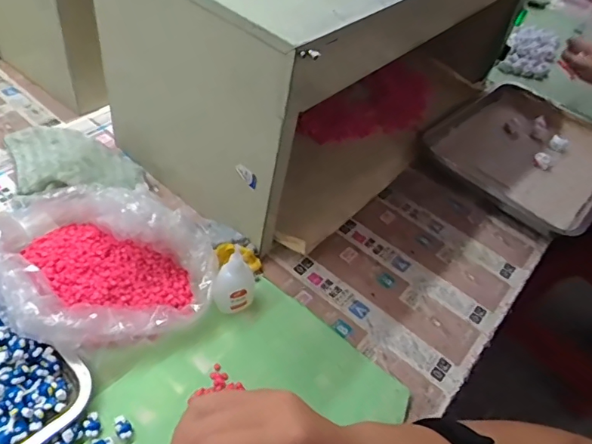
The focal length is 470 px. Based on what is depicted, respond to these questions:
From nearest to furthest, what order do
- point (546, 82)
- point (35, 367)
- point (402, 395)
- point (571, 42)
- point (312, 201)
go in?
point (35, 367) → point (402, 395) → point (312, 201) → point (571, 42) → point (546, 82)

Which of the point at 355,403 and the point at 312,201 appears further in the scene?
the point at 312,201

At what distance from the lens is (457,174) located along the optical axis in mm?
663

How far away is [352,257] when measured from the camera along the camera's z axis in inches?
23.42

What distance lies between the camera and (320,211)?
634 mm

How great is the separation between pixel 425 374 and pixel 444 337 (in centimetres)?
5.2

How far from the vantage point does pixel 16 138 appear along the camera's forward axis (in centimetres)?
63.9

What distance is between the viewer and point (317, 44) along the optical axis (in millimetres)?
827

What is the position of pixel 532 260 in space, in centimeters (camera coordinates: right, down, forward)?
(30.0, 4.9, 62.0)

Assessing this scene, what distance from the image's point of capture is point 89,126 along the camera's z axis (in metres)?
0.700

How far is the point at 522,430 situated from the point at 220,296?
11.68 inches

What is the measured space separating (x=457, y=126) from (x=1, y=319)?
2.218ft

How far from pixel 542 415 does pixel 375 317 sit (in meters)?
0.950

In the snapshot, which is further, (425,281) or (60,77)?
(60,77)

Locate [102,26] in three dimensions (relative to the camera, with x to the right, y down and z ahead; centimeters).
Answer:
(-22.7, -22.9, 54.3)

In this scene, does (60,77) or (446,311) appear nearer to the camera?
(446,311)

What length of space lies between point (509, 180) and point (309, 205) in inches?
11.88

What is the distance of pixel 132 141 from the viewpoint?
63.4cm

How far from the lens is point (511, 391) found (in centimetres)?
122.1

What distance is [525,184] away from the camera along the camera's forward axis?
28.03 inches

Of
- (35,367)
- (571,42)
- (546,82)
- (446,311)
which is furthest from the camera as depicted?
(546,82)

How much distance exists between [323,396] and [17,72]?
2.326 feet

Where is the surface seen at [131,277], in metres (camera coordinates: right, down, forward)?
(-0.178, 0.060, 0.505)
